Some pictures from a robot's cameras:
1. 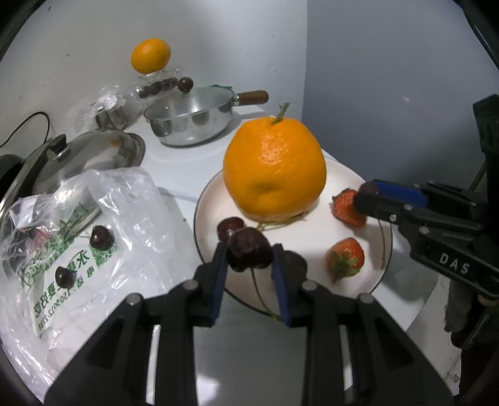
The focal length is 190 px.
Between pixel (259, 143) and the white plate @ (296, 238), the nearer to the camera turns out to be pixel (259, 143).
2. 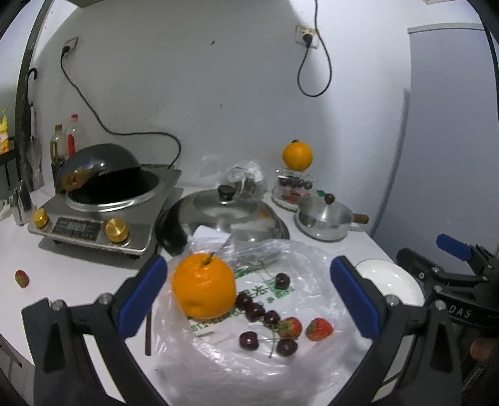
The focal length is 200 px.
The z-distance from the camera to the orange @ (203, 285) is 22.4 cm.
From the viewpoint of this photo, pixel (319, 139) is 70.9 cm away.
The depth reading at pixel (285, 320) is 23.6 cm.
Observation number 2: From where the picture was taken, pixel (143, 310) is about 7.5 cm away.
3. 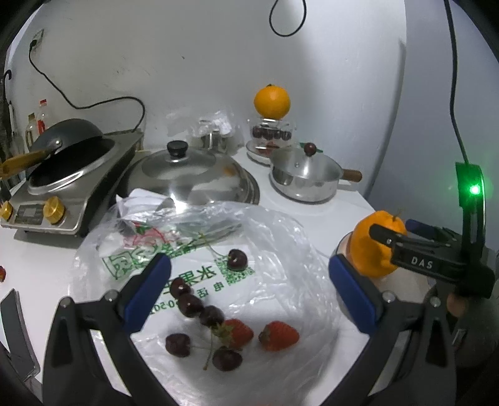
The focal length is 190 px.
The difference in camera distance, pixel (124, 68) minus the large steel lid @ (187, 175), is 7.9 cm.
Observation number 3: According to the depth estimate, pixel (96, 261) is 14.2 cm from the camera.
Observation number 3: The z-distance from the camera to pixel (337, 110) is 59.7 cm.
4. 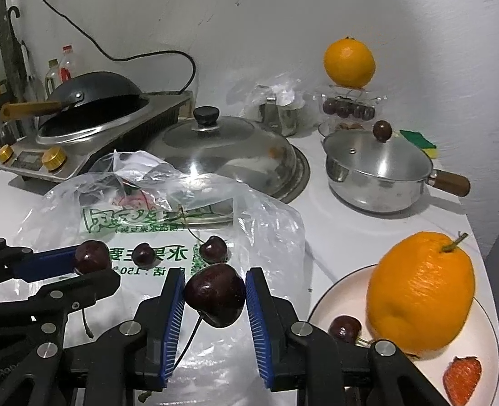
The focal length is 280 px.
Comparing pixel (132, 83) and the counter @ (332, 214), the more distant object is pixel (132, 83).
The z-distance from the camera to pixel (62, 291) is 11.9 cm.
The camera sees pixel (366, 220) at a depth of 34.9 cm.
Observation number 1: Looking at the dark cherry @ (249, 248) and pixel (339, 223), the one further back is pixel (339, 223).
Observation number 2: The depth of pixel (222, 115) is 62.9 cm.
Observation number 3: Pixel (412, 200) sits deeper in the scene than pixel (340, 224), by 5.6 cm.
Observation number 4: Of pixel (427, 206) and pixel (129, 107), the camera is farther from pixel (129, 107).
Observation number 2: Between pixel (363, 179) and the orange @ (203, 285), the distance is 85.5 cm.
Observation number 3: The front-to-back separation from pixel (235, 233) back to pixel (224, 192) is 4.8 cm.
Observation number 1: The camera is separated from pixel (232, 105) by 30.2 cm.
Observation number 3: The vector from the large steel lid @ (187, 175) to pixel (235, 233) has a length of 13.2 cm.
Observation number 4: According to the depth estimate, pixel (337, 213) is 36.3 cm from the camera.
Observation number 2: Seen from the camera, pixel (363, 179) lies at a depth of 80.8 cm.
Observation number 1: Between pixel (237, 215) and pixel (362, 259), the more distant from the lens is pixel (237, 215).
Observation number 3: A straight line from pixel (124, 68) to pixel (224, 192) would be 53.8 cm long.
